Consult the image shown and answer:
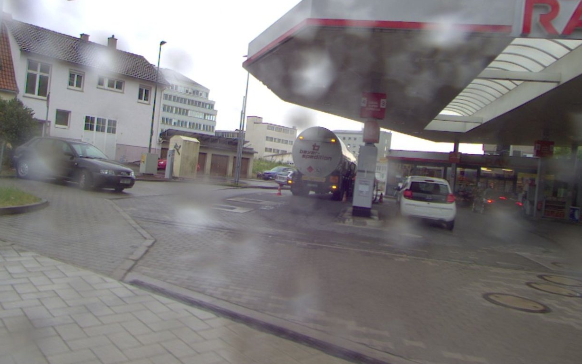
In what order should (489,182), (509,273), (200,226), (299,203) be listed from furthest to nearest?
(489,182), (299,203), (200,226), (509,273)

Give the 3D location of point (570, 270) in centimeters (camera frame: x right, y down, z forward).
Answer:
(543, 165, 949)

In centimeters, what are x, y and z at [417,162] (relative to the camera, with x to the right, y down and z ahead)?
(1025, -154, 3859)

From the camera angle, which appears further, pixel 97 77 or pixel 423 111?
pixel 97 77

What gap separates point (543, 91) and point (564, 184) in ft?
61.1

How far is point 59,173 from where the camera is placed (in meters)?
14.1

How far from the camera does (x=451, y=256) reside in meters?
9.55

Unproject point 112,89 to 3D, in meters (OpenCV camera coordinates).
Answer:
(-14.28, -7.12, 36.36)

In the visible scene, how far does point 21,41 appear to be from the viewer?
1239 inches

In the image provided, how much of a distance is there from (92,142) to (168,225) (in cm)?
2950

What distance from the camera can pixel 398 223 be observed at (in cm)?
1448

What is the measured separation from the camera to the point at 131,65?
130ft

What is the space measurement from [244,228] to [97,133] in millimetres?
29687

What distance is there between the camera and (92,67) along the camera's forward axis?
112 feet

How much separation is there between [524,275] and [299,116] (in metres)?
15.2

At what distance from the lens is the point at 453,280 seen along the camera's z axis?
7234 mm

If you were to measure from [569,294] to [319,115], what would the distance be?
1596cm

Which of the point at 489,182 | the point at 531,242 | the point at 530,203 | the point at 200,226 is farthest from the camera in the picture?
the point at 489,182

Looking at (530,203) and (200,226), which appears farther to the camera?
(530,203)

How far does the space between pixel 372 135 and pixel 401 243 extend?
574 centimetres

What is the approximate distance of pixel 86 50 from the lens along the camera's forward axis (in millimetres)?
36871

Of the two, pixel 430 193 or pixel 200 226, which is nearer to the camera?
pixel 200 226

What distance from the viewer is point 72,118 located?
3396 cm
